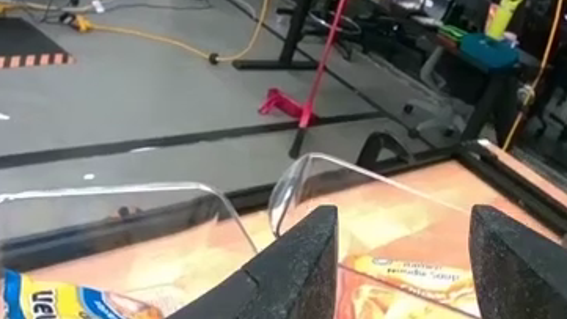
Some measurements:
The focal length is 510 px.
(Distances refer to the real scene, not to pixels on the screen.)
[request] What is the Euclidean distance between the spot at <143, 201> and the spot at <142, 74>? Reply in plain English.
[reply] Roughly 2.31 meters.
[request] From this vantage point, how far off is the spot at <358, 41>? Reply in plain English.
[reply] Roughly 3.71 meters.
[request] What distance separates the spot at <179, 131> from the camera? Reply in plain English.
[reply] The depth is 2.27 meters.
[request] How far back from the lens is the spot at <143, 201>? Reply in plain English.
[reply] Around 0.40 meters.
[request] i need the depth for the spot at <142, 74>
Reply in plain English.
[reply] Maybe 2.59 meters.
